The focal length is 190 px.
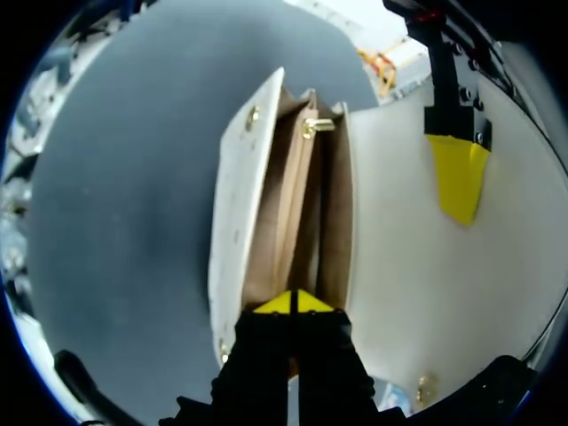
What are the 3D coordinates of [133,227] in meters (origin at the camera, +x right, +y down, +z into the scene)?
(-0.160, 0.006, 0.139)

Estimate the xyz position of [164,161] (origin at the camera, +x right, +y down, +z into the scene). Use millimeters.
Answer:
(-138, -64, 162)

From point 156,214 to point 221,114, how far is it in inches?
5.65

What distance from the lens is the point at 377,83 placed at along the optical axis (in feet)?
7.293

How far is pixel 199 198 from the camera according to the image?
0.180 metres

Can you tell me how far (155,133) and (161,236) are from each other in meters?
0.118

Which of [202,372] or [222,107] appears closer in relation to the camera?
[202,372]

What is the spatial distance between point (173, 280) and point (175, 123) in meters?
0.175

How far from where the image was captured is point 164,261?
0.154 meters

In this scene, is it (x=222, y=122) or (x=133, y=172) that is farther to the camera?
(x=222, y=122)

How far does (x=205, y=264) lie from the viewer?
0.176 metres

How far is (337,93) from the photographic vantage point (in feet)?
1.093

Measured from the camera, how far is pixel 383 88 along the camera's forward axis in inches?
86.12

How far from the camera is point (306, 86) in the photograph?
28.7cm

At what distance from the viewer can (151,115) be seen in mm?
151

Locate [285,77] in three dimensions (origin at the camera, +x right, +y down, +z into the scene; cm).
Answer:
(-1.4, -25.4, 26.4)

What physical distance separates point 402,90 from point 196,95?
3.894 metres

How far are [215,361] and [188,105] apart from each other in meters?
0.311

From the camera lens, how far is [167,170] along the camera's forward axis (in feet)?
0.535

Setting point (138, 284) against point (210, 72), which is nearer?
point (138, 284)

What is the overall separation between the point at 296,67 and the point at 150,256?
396 mm
